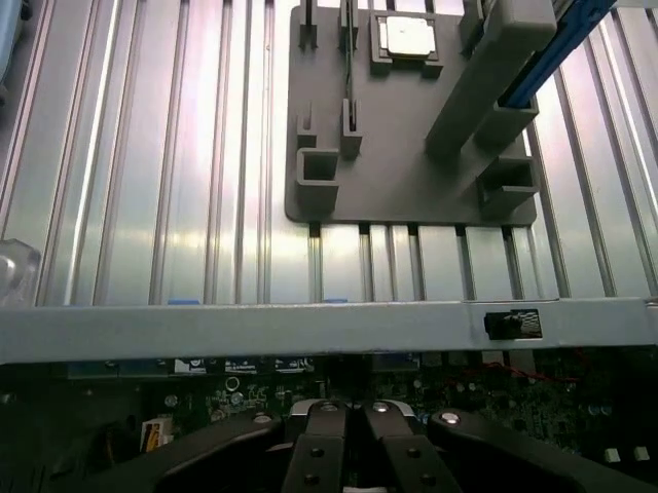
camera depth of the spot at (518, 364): 25 cm
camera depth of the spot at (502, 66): 24 cm
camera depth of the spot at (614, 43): 41 cm
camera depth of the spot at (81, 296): 29 cm
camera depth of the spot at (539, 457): 8 cm
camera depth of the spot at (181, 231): 31 cm
